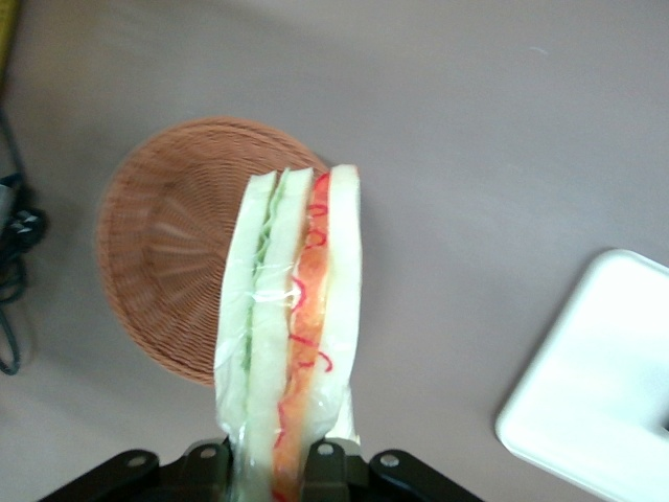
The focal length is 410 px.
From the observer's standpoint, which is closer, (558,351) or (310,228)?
(310,228)

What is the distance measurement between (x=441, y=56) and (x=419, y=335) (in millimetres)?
309

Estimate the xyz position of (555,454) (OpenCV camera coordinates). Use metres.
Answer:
(0.258, 0.234, 0.476)

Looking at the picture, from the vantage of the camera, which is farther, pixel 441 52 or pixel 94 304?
pixel 94 304

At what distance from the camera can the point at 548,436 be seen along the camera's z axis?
18.68 inches

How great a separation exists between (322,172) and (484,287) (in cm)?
22.4

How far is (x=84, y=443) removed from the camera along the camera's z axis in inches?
21.82

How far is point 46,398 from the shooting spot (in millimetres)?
550

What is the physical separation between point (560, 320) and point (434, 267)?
15.3cm

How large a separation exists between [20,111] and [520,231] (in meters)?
0.609

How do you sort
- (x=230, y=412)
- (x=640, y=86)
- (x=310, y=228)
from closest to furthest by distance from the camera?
(x=230, y=412), (x=310, y=228), (x=640, y=86)

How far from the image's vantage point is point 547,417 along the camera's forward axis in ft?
1.545

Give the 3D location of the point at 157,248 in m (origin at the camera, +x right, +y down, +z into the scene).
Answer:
(-0.215, -0.009, 0.483)

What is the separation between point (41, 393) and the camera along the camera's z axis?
1.804 ft

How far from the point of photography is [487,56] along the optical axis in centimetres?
42.4

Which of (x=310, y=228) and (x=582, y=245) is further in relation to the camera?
(x=582, y=245)

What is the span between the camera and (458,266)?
0.461 meters

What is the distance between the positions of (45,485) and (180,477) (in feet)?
2.162

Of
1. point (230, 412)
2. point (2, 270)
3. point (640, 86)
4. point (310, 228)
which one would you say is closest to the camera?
point (230, 412)

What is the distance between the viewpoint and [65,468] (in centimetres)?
56.3

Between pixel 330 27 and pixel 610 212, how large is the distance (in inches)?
14.27

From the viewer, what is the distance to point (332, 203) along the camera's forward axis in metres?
0.153

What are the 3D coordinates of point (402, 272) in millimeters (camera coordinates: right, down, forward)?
(76, 19, 469)
